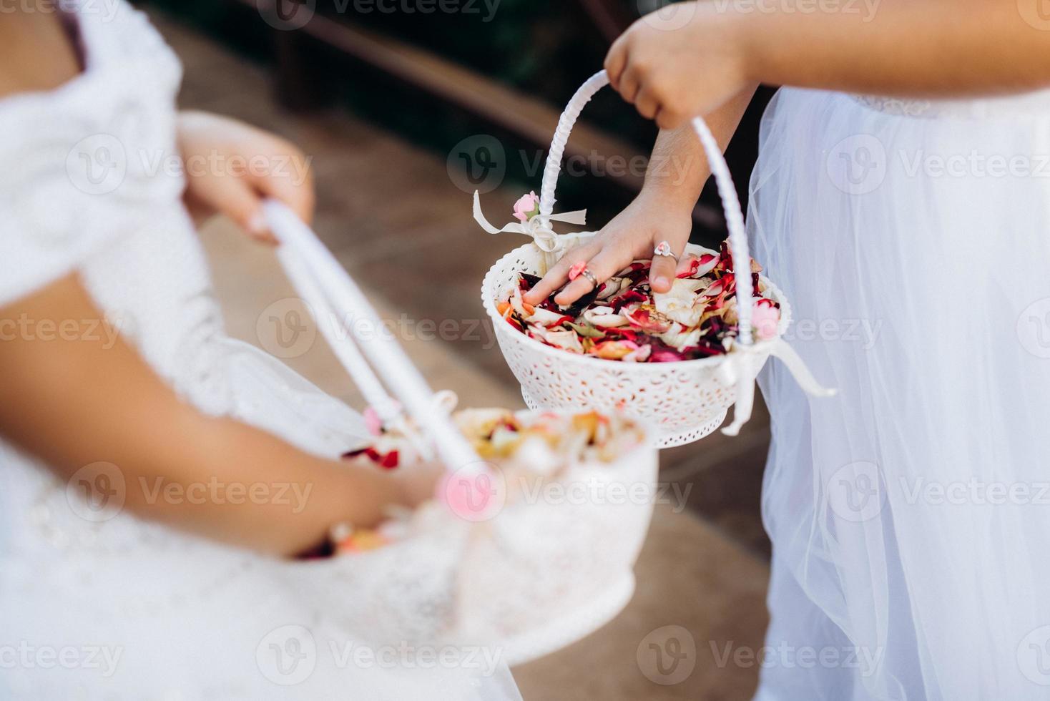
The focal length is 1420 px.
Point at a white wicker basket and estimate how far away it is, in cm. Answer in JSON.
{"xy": [635, 383], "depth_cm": 86.7}
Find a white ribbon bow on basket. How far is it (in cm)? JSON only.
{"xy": [536, 230], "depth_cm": 100.1}
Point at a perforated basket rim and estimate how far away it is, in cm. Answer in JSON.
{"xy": [586, 357], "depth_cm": 87.3}
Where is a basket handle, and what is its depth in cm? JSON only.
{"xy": [715, 171], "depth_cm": 82.8}
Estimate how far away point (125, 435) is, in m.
0.709
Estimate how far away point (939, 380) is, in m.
0.979
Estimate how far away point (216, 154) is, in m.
0.779
